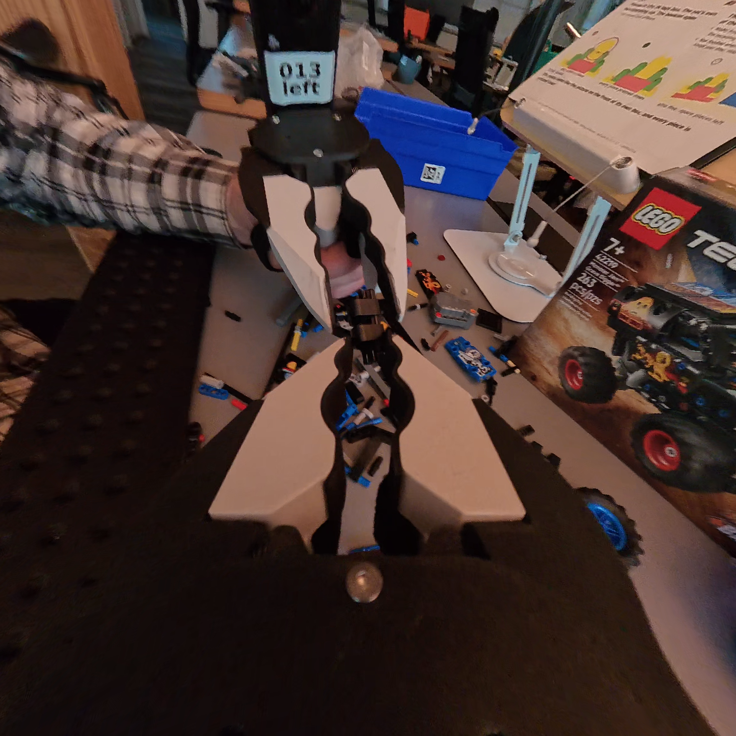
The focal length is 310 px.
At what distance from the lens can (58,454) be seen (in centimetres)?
18.3

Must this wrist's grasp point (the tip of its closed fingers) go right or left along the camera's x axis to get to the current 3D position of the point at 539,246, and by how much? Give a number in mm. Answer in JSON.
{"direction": "right", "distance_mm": 309}

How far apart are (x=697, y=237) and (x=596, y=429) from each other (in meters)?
0.17

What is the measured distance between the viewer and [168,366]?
9.22 inches

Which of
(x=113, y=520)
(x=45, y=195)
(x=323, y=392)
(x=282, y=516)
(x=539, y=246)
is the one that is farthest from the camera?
(x=539, y=246)

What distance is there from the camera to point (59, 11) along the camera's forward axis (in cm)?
46.8

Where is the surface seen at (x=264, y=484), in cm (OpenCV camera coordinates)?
(-2.3, 2.6, 6.9)

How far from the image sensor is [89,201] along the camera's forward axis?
0.29 meters

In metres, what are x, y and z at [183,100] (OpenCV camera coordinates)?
(-1.649, -2.389, 2.759)

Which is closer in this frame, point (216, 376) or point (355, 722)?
point (355, 722)

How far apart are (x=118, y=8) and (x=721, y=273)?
5779mm

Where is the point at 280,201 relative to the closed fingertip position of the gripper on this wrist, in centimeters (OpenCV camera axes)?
(-4.9, -7.6, 1.7)

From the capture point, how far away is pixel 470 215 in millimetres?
589

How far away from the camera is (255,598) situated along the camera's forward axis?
0.05 meters

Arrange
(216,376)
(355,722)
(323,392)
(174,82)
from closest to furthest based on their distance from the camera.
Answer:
(355,722)
(323,392)
(216,376)
(174,82)

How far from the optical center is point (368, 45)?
830 mm

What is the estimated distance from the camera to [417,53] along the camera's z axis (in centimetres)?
346.0

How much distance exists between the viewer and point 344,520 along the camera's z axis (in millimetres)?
211

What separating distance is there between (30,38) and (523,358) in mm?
834

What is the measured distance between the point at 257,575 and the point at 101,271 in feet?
1.15

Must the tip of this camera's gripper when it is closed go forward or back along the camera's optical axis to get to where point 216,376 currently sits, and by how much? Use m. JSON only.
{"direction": "forward", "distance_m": 0.109}

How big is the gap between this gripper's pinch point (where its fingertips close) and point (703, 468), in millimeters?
291

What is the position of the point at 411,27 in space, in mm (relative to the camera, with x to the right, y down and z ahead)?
(581, -4547, 4122)

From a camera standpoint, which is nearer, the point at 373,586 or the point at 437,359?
the point at 373,586

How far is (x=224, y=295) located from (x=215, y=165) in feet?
0.39

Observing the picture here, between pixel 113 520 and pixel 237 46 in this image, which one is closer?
pixel 113 520

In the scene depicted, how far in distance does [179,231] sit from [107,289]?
92 millimetres
